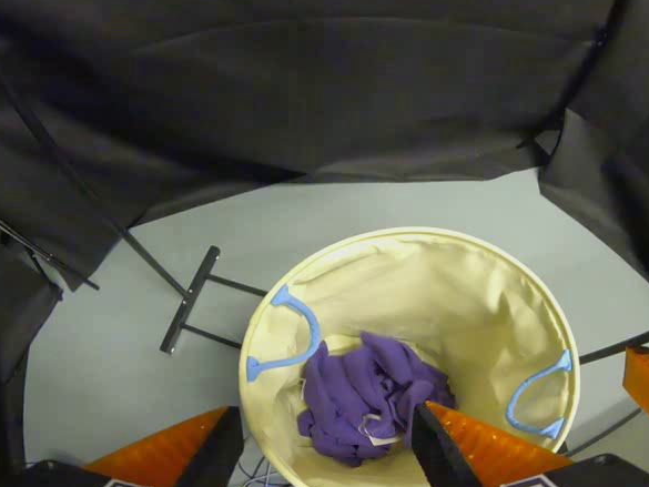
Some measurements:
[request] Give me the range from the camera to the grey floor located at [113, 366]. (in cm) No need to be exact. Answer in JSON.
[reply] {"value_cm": 64}
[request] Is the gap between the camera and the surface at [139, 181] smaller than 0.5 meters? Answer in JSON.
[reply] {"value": false}
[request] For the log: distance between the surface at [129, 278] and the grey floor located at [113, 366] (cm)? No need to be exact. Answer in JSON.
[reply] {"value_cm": 24}
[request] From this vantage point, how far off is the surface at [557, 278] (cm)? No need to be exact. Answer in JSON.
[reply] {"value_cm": 74}
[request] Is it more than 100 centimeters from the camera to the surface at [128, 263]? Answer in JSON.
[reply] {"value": false}
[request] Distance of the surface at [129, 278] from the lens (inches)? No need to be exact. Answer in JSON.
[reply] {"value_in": 29}
